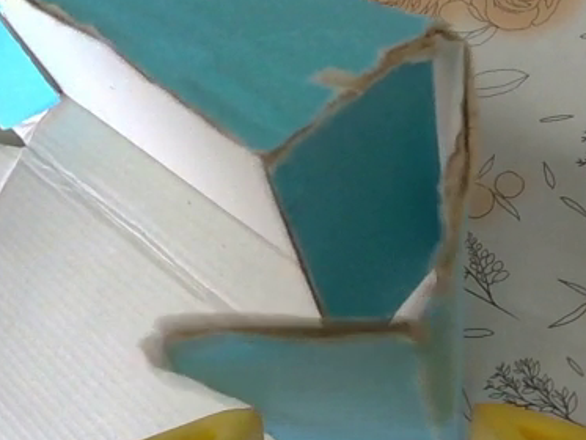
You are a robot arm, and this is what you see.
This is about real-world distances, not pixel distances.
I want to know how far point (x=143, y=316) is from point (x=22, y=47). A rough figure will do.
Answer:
0.11 m
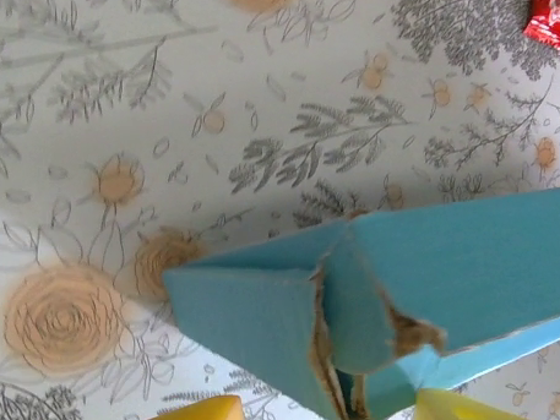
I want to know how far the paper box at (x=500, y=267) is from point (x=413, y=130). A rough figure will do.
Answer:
0.17 m
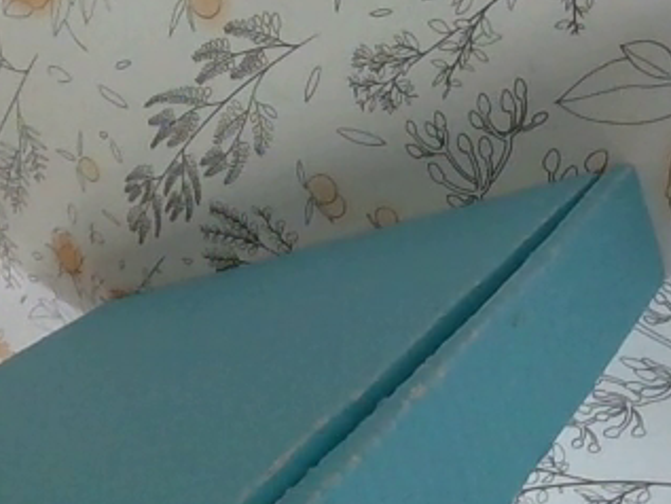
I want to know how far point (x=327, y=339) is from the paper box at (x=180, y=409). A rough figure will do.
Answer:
0.03 m
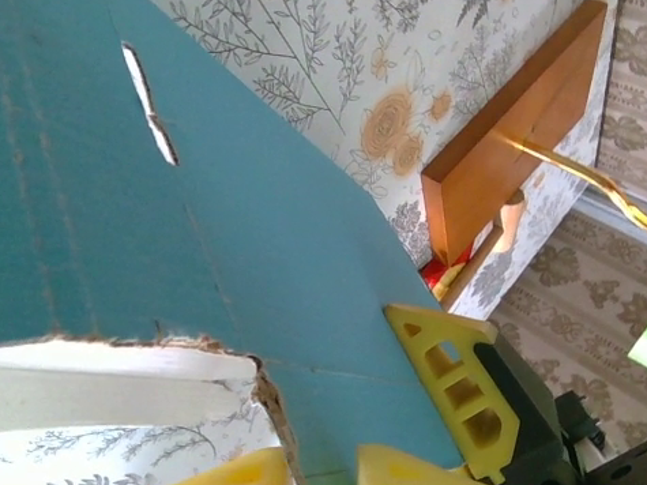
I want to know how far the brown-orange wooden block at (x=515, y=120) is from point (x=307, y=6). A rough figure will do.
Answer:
0.24 m
